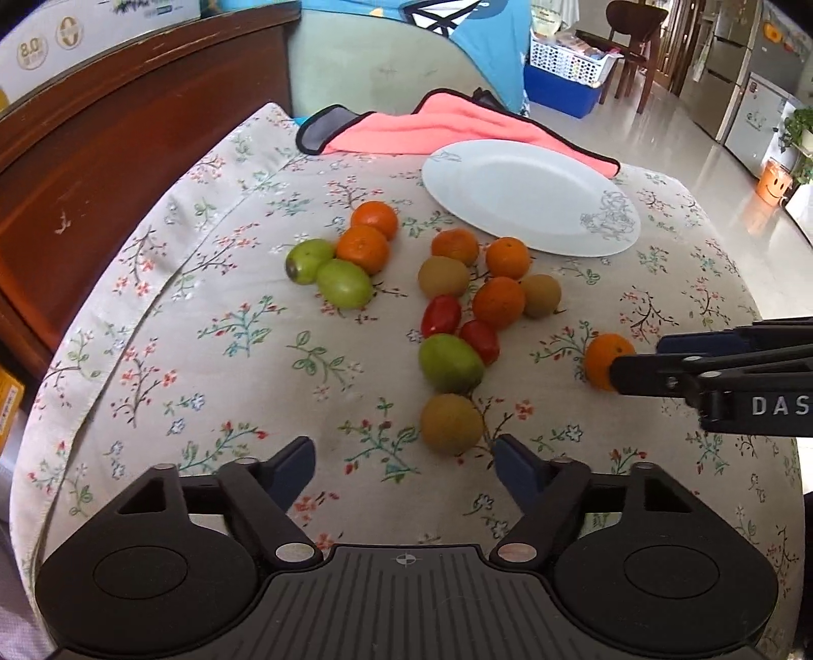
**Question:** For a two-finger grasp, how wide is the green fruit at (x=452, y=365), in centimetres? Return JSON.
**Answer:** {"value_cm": 3.4}

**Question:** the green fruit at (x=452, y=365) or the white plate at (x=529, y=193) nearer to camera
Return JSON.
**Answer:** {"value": "green fruit"}

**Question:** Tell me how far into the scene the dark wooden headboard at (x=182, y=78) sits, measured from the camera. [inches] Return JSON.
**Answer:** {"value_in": 9.0}

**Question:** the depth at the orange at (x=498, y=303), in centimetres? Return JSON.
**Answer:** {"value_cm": 20.7}

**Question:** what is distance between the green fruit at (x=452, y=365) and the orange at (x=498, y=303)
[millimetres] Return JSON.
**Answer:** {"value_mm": 50}

